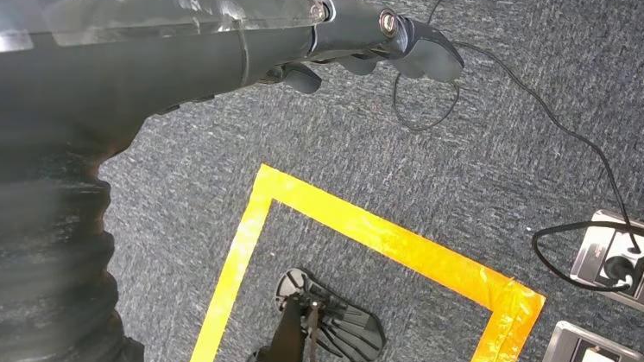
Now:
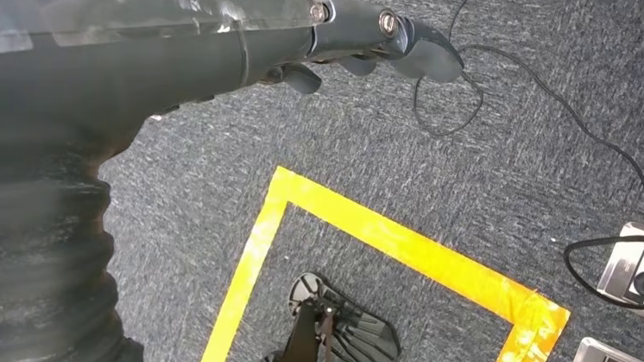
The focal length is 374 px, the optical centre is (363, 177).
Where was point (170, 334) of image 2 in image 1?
[159, 334]
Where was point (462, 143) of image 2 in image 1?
[440, 138]
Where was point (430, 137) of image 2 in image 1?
[409, 133]
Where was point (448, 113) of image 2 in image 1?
[426, 109]
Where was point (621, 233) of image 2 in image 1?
[591, 220]
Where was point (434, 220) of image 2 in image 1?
[415, 213]
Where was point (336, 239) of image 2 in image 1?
[320, 235]
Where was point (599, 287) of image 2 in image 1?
[572, 272]
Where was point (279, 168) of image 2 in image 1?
[263, 166]
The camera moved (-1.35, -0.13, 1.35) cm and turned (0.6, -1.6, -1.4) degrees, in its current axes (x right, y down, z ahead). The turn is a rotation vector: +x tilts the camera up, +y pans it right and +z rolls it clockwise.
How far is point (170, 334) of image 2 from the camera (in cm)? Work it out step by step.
In image 1: (159, 334)
Lens distortion: small
With the camera's turn undone = (159, 334) rotated by (-0.6, 1.6, 1.4) degrees = (168, 331)
Parallax in y = 331 - 334 = -3 px, too small to triangulate
Estimated depth ≈ 85.2 cm
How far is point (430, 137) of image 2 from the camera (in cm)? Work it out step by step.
In image 1: (409, 133)
Lens distortion: small
With the camera's turn undone = (409, 133) rotated by (-0.6, 1.6, 1.4) degrees = (421, 138)
Parallax in x = 421 - 430 = -9 px, too small to triangulate
Estimated depth ≈ 63.4 cm
